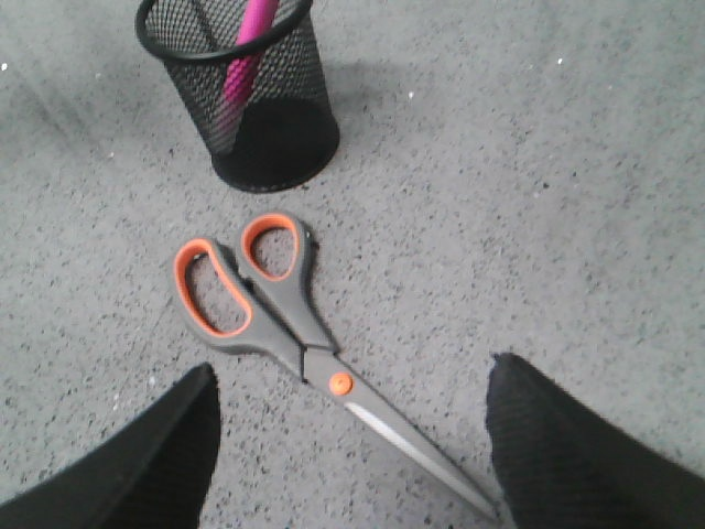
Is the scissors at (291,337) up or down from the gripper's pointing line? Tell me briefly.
Shift down.
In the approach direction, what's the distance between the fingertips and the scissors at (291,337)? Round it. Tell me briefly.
About 13 centimetres along the axis.
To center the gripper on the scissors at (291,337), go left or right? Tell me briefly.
It's left for the scissors at (291,337).
